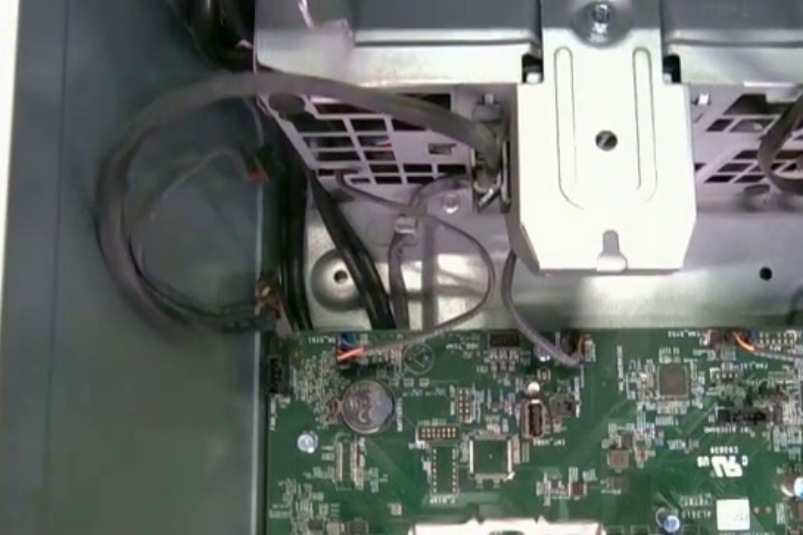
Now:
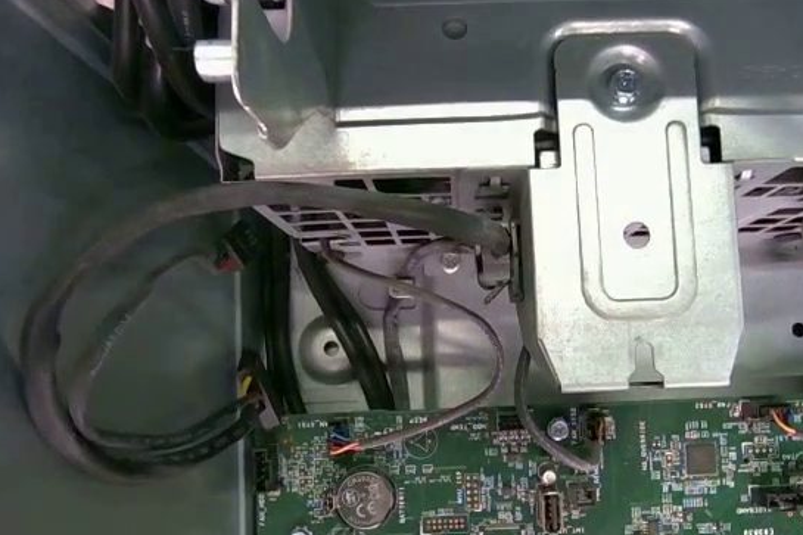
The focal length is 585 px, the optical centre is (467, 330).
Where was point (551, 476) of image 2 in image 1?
[535, 388]
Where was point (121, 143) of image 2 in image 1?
[174, 55]
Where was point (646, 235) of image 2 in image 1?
[614, 141]
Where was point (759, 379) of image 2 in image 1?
[729, 316]
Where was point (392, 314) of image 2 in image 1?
[396, 248]
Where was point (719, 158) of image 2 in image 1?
[679, 80]
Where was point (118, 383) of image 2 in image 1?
[164, 251]
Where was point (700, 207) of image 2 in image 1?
[661, 119]
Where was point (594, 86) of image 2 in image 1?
[574, 18]
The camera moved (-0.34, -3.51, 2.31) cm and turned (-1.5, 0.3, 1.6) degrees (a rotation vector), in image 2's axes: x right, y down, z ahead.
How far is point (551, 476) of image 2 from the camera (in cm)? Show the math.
In image 1: (535, 388)
Lens distortion: small
With the camera's turn undone = (535, 388) rotated by (1.5, -0.3, -1.6) degrees = (533, 371)
Parallax in y = 371 - 476 = -105 px
Pixels from centre = 371 - 330 = 41 px
Depth = (focal length * move down - pixels from centre * move ahead) / parallax = (585 * (-3.51) - 41 * 2.31) / (-105) = (-2053.35 - 94.71) / (-105) = -2148.06 / (-105) = 20.5 cm
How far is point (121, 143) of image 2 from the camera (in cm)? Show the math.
In image 1: (174, 55)
Lens distortion: small
With the camera's turn undone = (174, 55) rotated by (1.5, -0.3, -1.6) degrees = (159, 44)
Parallax in y = 44 - 143 = -99 px
Pixels from centre = 44 - 330 = -286 px
Depth = (focal length * move down - pixels from centre * move ahead) / parallax = (585 * (-3.51) - (-286) * 2.31) / (-99) = (-2053.35 - (-660.66)) / (-99) = -1392.69 / (-99) = 14.1 cm
